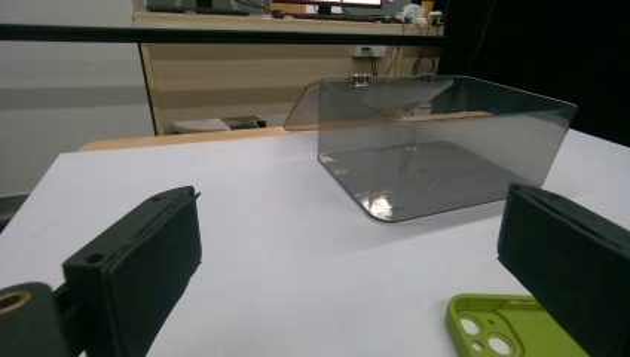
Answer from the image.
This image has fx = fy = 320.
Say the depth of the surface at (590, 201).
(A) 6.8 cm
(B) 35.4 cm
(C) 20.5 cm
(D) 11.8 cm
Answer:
B
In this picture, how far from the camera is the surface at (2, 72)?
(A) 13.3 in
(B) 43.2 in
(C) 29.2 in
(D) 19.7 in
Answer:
B
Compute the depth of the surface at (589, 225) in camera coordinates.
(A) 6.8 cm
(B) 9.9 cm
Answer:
A
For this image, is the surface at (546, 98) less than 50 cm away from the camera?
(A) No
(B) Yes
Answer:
B
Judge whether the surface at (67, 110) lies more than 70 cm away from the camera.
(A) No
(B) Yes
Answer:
B
